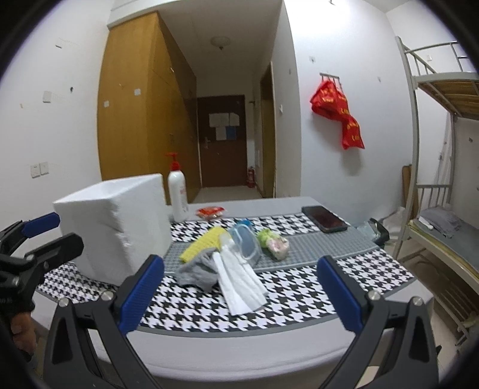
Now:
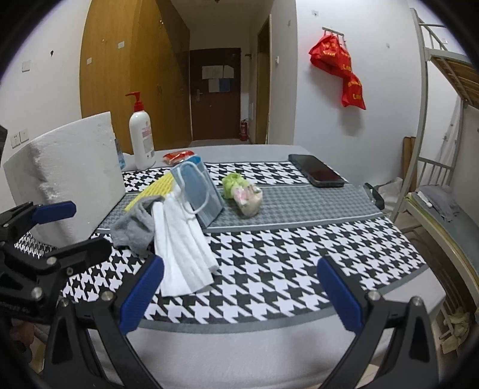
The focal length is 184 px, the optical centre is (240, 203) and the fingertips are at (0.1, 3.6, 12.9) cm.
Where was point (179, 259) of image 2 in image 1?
[239, 290]
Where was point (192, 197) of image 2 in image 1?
[243, 249]
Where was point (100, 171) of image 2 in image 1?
[156, 224]
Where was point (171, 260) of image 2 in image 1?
[233, 291]
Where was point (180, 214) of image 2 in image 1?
[236, 260]
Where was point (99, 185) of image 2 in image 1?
[156, 236]
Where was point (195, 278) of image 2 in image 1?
[254, 301]
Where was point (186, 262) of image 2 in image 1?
[246, 292]
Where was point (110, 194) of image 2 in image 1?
[163, 244]
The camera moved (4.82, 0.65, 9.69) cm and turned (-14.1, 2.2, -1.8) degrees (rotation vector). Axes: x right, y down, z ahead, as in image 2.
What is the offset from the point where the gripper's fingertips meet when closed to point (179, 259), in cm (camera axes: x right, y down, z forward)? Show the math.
In image 1: (239, 290)
Lens distortion: too large to triangulate
Estimated depth ~ 16.9 cm
Right of the camera ~ -6.0 cm
Down from the camera ~ 5.5 cm
Offset = (right, down, depth) - fingertips = (-6.0, 5.5, 16.9) - (0.1, 3.6, 12.9) = (-6.1, 1.9, 4.0) cm
Between the fingers? no
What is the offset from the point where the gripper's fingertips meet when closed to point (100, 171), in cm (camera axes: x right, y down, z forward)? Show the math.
In image 1: (156, 224)
Lens distortion: too large to triangulate
Estimated depth ~ 22.6 cm
Right of the camera ~ -22.2 cm
Down from the camera ~ -5.1 cm
Offset = (right, down, depth) - fingertips = (-22.2, -5.1, 22.6) - (0.1, 3.6, 12.9) = (-22.3, -8.7, 9.7) cm
Between the fingers? no
